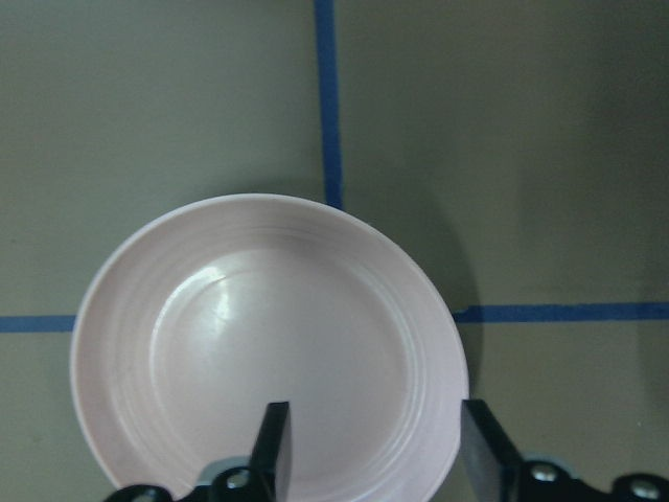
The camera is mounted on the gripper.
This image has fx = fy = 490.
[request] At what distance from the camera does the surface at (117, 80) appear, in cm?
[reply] 27.5cm
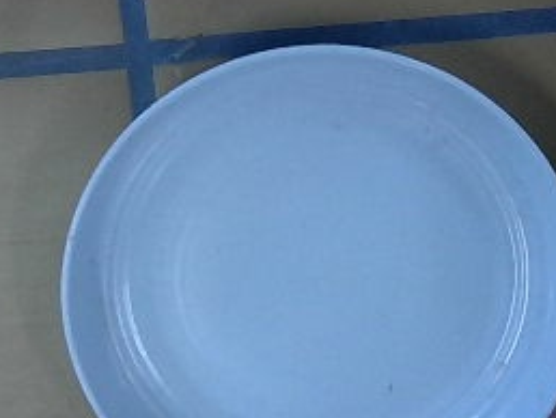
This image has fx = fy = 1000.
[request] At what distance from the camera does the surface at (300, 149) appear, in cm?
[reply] 38.9cm
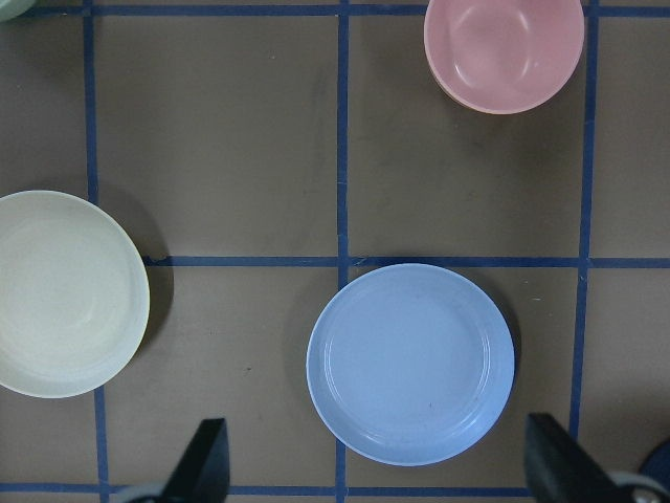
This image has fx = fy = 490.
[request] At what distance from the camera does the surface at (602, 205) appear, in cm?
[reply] 48.0cm
